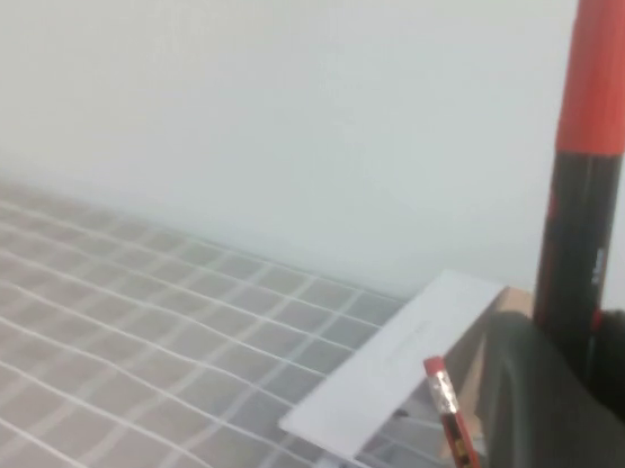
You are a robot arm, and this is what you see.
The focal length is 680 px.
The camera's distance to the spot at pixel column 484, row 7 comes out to 48.2 cm.
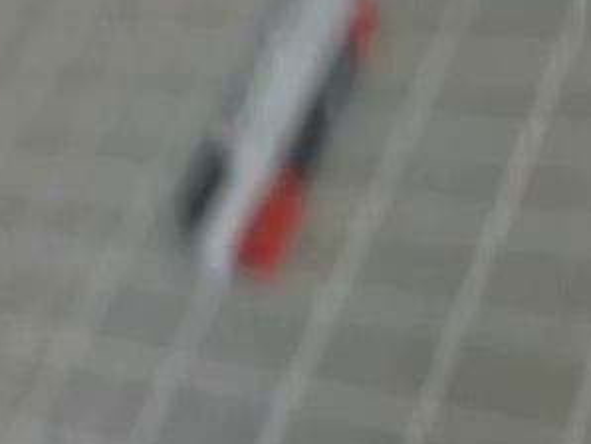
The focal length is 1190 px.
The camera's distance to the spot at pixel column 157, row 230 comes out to 47.7 cm.
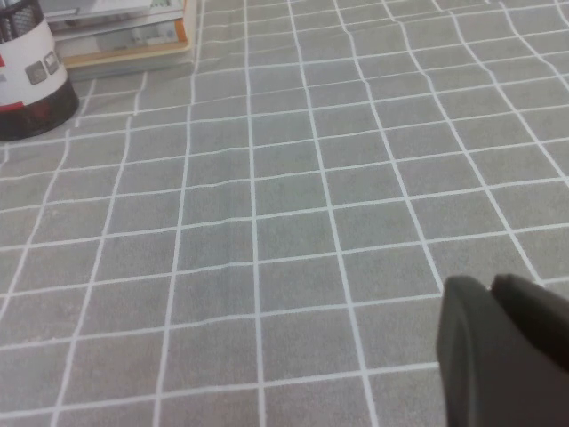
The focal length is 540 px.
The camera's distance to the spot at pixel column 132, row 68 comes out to 51.7 cm.
